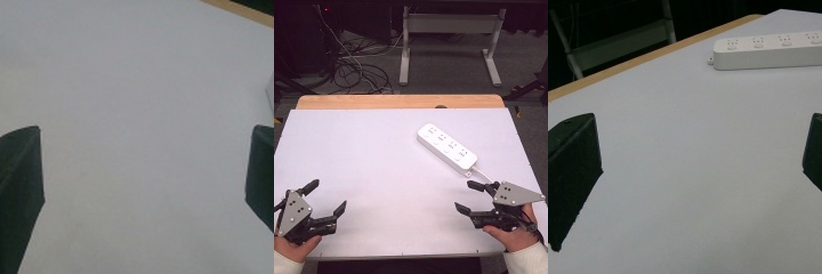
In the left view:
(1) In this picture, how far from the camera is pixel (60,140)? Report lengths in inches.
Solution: 10.3 in
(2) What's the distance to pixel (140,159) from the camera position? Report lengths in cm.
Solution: 25.5 cm
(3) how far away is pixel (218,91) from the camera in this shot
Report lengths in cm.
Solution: 33.8 cm
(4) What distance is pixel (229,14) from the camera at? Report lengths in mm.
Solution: 507 mm
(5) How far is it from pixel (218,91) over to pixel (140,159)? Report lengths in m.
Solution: 0.129 m
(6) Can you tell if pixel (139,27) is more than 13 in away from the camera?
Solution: yes
